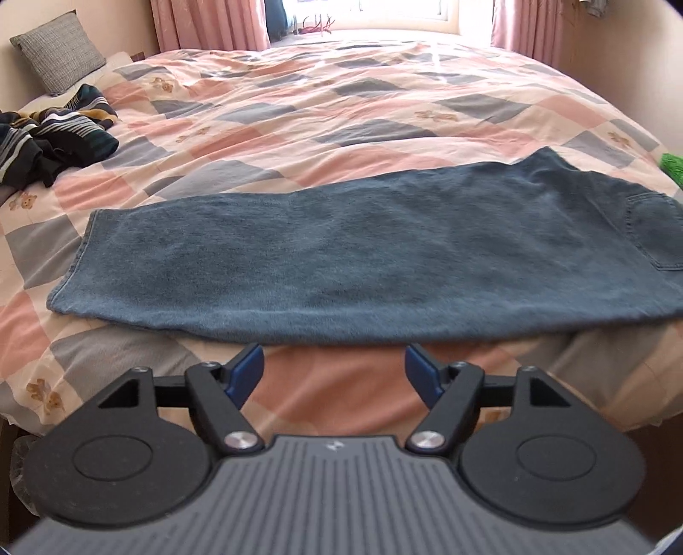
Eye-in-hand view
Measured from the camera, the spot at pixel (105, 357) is 9.3 in away.
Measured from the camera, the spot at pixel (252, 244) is 12.4 in away.
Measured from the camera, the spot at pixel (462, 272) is 10.5 in away.
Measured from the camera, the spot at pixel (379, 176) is 13.8 in away.
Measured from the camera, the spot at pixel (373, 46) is 39.6 in away.
